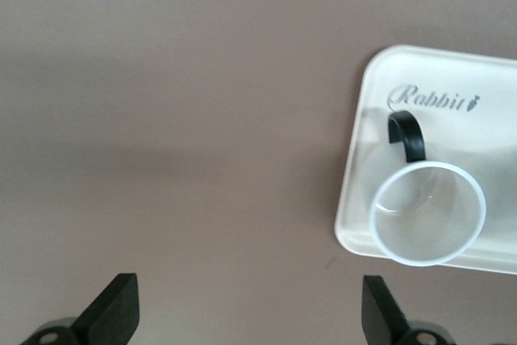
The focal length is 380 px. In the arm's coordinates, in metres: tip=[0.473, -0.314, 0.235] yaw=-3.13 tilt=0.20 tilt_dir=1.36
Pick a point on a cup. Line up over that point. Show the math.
Cup: pixel (426, 203)
Going straight down, the gripper lands at: (273, 148)
Offset right in the picture ≈ 0.158 m
Offset up in the picture ≈ -0.059 m
Picture right, in the arm's axes = (cos(yaw), sin(yaw)) = (cos(-3.13), sin(-3.13)) = (-1.000, -0.012)
Picture up, in the arm's axes = (-sin(yaw), cos(yaw)) = (0.012, -1.000)
Move = offset right · picture right + offset up · picture up = 0.158 · (-1.000, -0.012) + (-0.059) · (0.012, -1.000) = (-0.159, 0.057) m
Target = tip + move = (0.473, -0.314) + (-0.159, 0.057) = (0.314, -0.257) m
Distance to move = √((-0.159)² + 0.057²) = 0.169 m
Already lined up (within 0.02 m)? 0.169 ≥ 0.02, so no
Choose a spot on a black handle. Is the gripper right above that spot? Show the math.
Black handle: pixel (404, 130)
Going straight down, the gripper lands at: (273, 148)
Offset right in the picture ≈ 0.110 m
Offset up in the picture ≈ 0.035 m
Picture right, in the arm's axes = (cos(yaw), sin(yaw)) = (cos(-3.13), sin(-3.13)) = (-1.000, -0.012)
Picture up, in the arm's axes = (-sin(yaw), cos(yaw)) = (0.012, -1.000)
Move = offset right · picture right + offset up · picture up = 0.110 · (-1.000, -0.012) + 0.035 · (0.012, -1.000) = (-0.110, -0.036) m
Target = tip + move = (0.473, -0.314) + (-0.110, -0.036) = (0.363, -0.350) m
Distance to move = √((-0.110)² + (-0.036)²) = 0.116 m
Lined up (within 0.02 m)? 0.116 ≥ 0.02, so no
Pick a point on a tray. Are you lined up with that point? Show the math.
Tray: pixel (490, 113)
Going straight down, the gripper lands at: (273, 148)
Offset right in the picture ≈ 0.212 m
Offset up in the picture ≈ 0.035 m
Picture right, in the arm's axes = (cos(yaw), sin(yaw)) = (cos(-3.13), sin(-3.13)) = (-1.000, -0.012)
Picture up, in the arm's axes = (-sin(yaw), cos(yaw)) = (0.012, -1.000)
Move = offset right · picture right + offset up · picture up = 0.212 · (-1.000, -0.012) + 0.035 · (0.012, -1.000) = (-0.212, -0.038) m
Target = tip + move = (0.473, -0.314) + (-0.212, -0.038) = (0.261, -0.352) m
Distance to move = √((-0.212)² + (-0.038)²) = 0.215 m
Lined up (within 0.02 m)? 0.215 ≥ 0.02, so no
